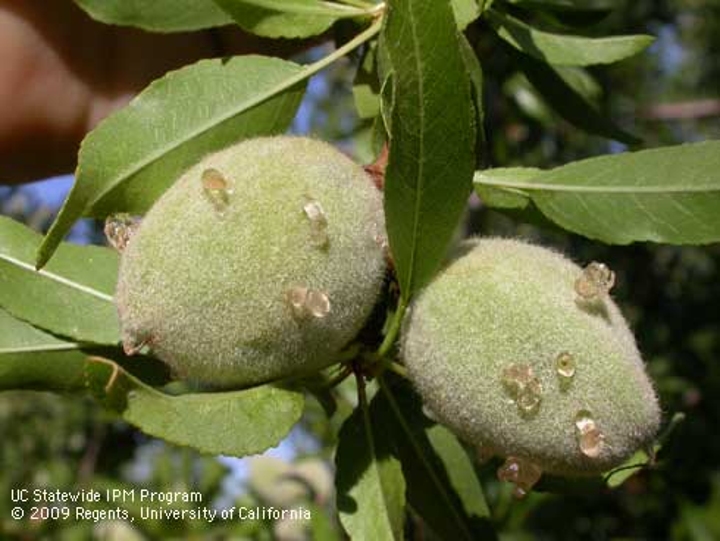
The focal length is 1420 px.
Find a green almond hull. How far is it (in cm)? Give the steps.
Location: (253, 263)
Edges: (127, 340), (371, 184)
Span in the image = sqrt((371 - 127)^2 + (340 - 184)^2) = 290 px
Actual span: about 3.5 cm
Distance from the camera = focal length * actual span / span in the image = 1420 * 3.5 / 290 = 17.1 cm
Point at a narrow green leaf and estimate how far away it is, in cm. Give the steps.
Location: (175, 133)
Edges: (40, 247), (290, 62)
Span in the image = sqrt((290 - 40)^2 + (247 - 62)^2) = 311 px
Actual span: about 4.1 cm
Distance from the camera = focal length * actual span / span in the image = 1420 * 4.1 / 311 = 18.7 cm
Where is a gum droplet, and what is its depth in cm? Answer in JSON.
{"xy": [523, 387], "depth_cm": 17.3}
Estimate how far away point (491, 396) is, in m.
0.174
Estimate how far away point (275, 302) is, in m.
0.170
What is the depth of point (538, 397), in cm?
17.3
